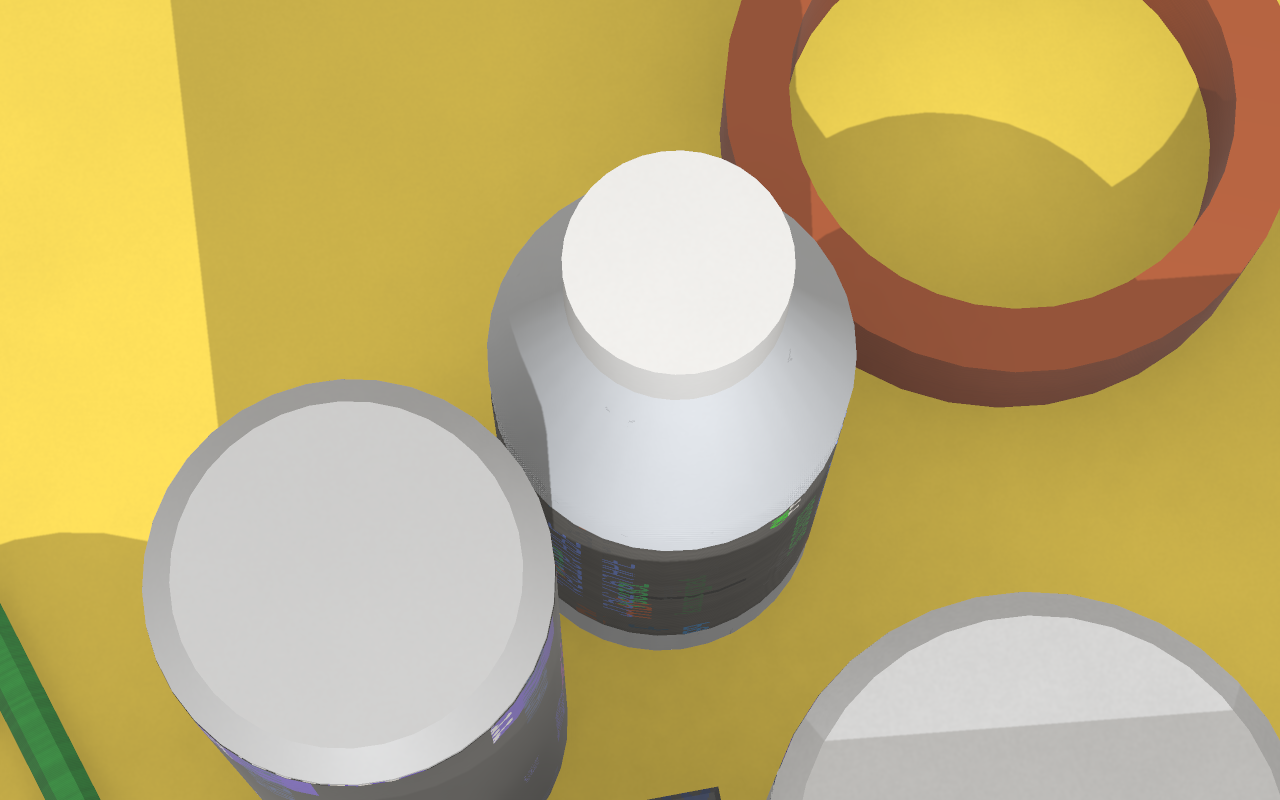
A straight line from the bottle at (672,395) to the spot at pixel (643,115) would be 15.6 cm long.
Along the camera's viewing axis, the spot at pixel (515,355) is 43.3 cm out.
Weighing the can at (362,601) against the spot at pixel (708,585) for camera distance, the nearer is the can at (362,601).
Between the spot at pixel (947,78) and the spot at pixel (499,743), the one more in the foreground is the spot at pixel (499,743).
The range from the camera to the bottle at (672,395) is 40.7 cm.
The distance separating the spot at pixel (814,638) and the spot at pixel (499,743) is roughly 12.7 cm.
